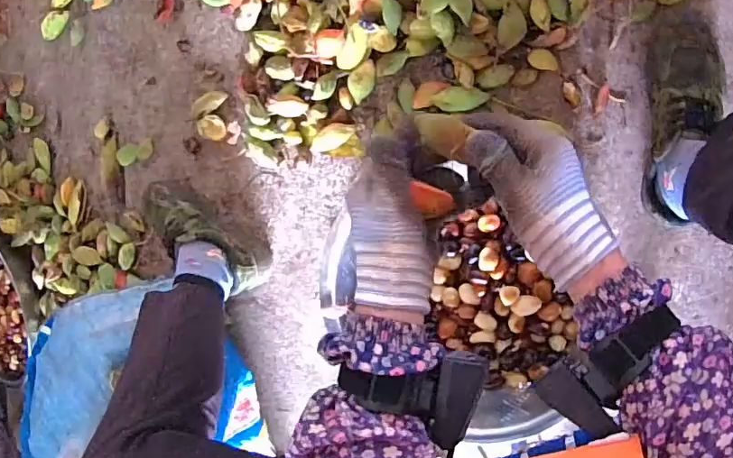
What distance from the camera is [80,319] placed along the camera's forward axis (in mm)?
765

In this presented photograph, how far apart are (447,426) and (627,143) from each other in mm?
410

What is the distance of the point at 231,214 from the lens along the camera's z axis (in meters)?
0.818

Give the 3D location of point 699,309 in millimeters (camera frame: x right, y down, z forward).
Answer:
(411, 104, 597)

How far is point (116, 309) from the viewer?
31.67 inches

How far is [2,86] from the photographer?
99.8cm

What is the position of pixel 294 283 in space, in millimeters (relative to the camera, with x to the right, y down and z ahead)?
(-104, 78, 795)

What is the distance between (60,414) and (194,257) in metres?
0.329

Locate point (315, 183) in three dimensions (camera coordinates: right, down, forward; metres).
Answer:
(-0.069, -0.061, 0.746)

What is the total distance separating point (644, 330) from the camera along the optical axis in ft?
1.099

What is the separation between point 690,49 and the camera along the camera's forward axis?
0.507 m

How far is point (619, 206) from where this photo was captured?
61.4 cm

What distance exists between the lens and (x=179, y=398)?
0.534 meters

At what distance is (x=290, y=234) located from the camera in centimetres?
78.4
